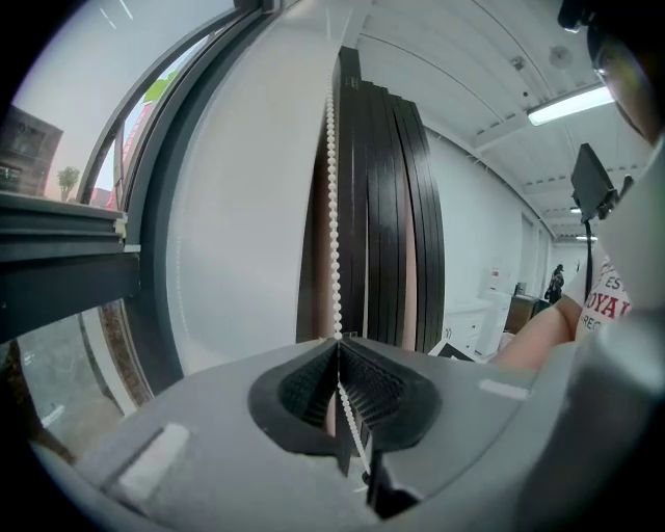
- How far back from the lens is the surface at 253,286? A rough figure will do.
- About 10 inches from the camera.
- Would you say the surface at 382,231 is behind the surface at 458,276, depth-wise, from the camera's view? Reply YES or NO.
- NO
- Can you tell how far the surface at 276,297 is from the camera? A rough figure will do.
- Looks like 10 inches.
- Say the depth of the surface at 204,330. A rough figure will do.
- Roughly 9 inches.
